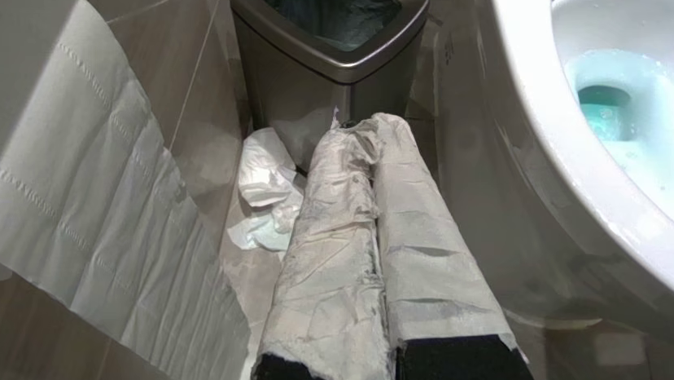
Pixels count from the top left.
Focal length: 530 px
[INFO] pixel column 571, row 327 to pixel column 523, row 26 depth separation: 29.0 cm.
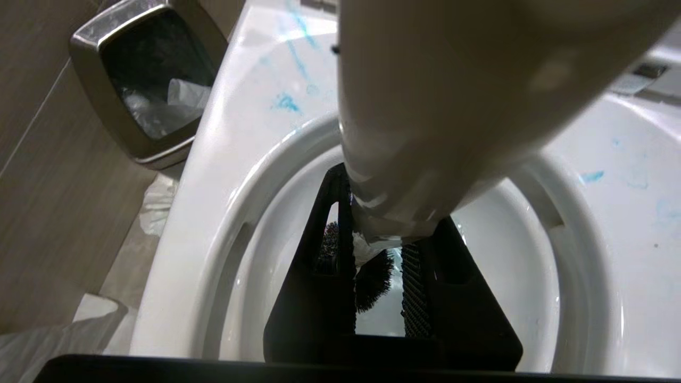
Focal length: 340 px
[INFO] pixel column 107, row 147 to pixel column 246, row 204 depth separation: 31.7 cm.
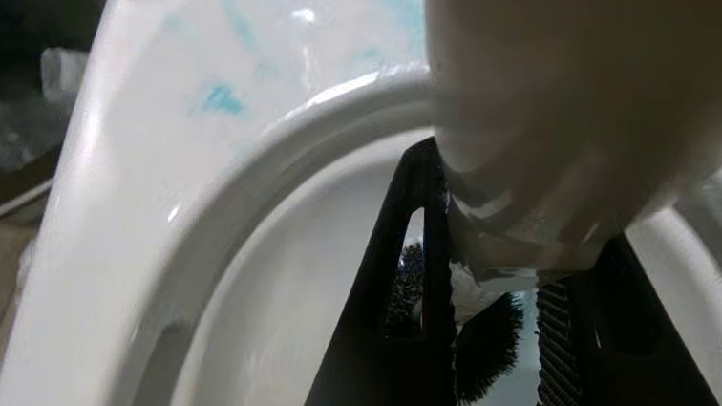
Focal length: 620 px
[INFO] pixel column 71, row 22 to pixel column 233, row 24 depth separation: 27.4 cm.
